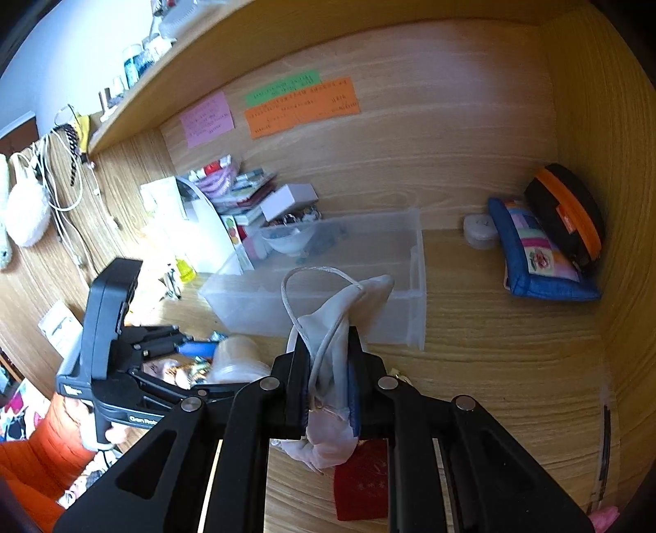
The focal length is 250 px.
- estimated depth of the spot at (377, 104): 31.4 centimetres
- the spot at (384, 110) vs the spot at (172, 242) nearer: the spot at (384, 110)
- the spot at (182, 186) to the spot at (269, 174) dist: 16.0 centimetres
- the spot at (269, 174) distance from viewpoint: 43.4 centimetres
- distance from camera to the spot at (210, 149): 46.0 centimetres
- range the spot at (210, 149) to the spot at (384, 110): 36.7 centimetres
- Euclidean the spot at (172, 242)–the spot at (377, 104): 46.3 centimetres
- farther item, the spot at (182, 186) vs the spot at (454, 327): the spot at (182, 186)
